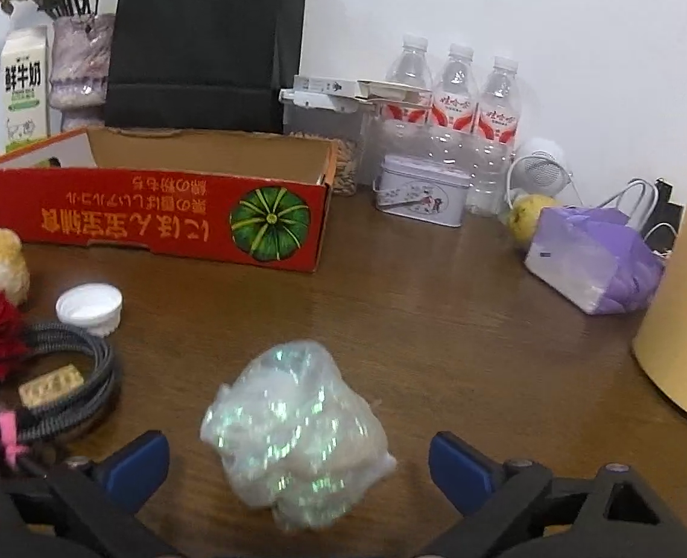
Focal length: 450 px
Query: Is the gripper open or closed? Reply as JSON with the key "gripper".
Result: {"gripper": "open"}
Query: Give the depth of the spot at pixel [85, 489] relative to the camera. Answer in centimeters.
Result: 6.8cm
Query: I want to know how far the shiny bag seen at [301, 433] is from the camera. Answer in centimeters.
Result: 12.7cm
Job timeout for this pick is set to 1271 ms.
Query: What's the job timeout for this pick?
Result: The job timeout for this pick is 1271 ms.
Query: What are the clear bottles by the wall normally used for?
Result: holding drinks such as water
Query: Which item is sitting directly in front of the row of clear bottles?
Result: a small pale tin with a lid
